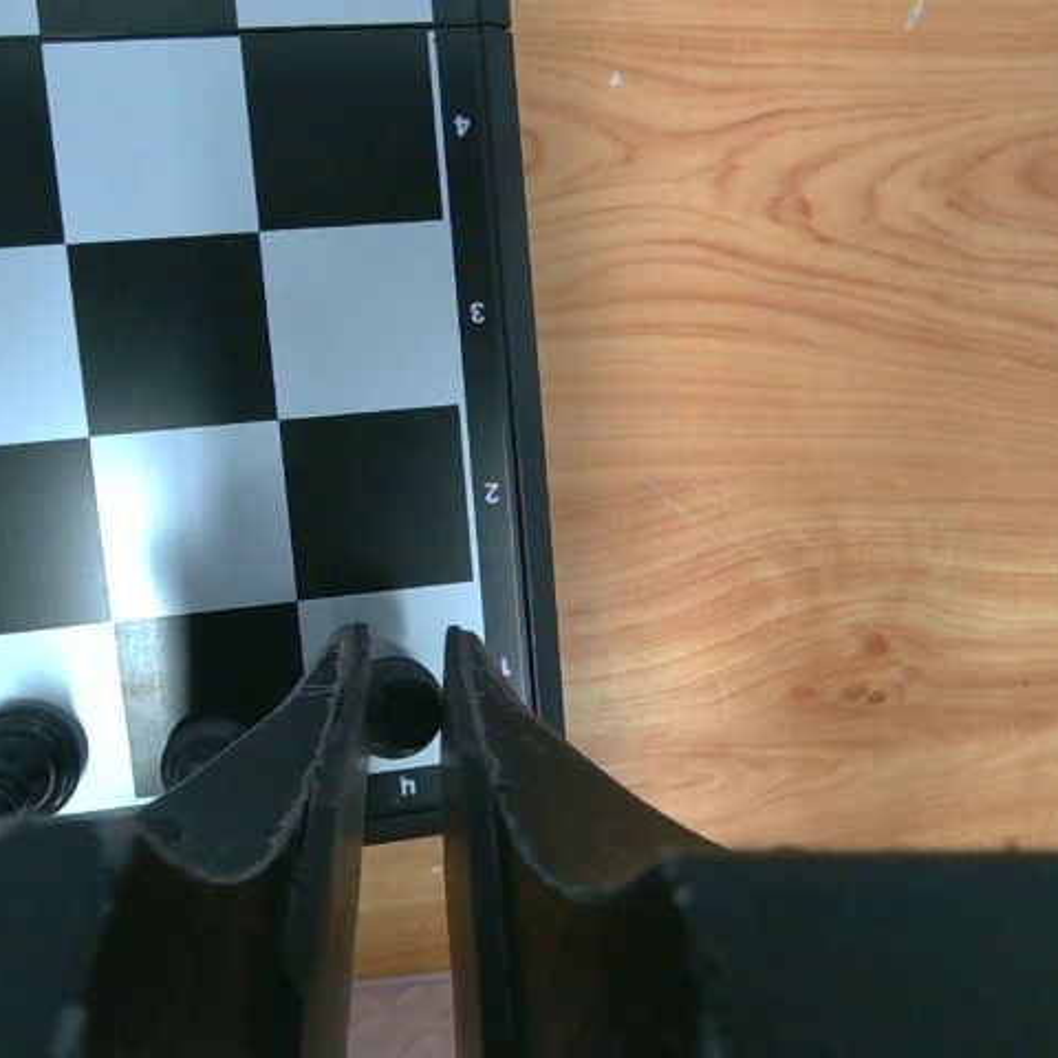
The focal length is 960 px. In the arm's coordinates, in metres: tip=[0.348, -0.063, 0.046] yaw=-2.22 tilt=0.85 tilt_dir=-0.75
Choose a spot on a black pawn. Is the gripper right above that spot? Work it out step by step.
Black pawn: at (23, 754)
Spot straight below the gripper: (392, 630)
Gap right in the image ≈ -0.062 m
Gap up in the image ≈ -0.019 m
Image right, in the arm's axes = (cos(yaw), sin(yaw)) = (cos(-2.22), sin(-2.22)) = (-0.605, -0.797)
Image up, in the arm's axes = (-sin(yaw), cos(yaw)) = (0.797, -0.605)
Move = gap right × image right + gap up × image up = -0.062 × (-0.605, -0.797) + (-0.019) × (0.797, -0.605) = (0.022, 0.061) m
Goal = tip + move = (0.348, -0.063) + (0.022, 0.061) = (0.370, -0.002) m
Distance to move = √(0.022² + 0.061²) = 0.065 m
Lined up (within 0.02 m)? 0.065 ≥ 0.02, so no
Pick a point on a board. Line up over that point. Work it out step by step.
Board: at (3, 395)
Spot straight below the gripper: (392, 630)
Gap right in the image ≈ -0.065 m
Gap up in the image ≈ 0.040 m
Image right, in the arm's axes = (cos(yaw), sin(yaw)) = (cos(-2.22), sin(-2.22)) = (-0.605, -0.797)
Image up, in the arm's axes = (-sin(yaw), cos(yaw)) = (0.797, -0.605)
Move = gap right × image right + gap up × image up = -0.065 × (-0.605, -0.797) + 0.040 × (0.797, -0.605) = (0.071, 0.028) m
Goal = tip + move = (0.348, -0.063) + (0.071, 0.028) = (0.419, -0.035) m
Distance to move = √(0.071² + 0.028²) = 0.076 m
Lined up before moving (within 0.02 m)? 0.076 ≥ 0.02, so no
